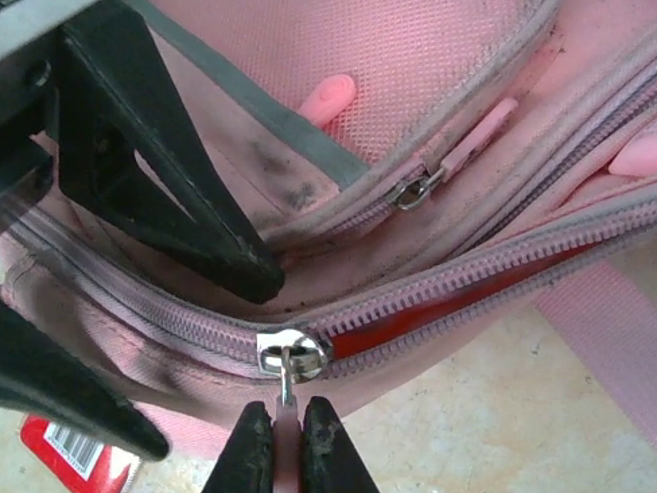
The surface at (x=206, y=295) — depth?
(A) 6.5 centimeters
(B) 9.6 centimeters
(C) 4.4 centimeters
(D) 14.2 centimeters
D
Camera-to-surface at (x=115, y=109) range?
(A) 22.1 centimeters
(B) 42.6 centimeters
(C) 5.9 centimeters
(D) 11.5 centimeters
D
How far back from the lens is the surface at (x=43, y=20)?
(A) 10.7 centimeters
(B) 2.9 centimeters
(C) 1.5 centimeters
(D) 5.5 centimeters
A
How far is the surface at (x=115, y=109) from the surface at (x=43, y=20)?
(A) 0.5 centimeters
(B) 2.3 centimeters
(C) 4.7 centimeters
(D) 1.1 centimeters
B
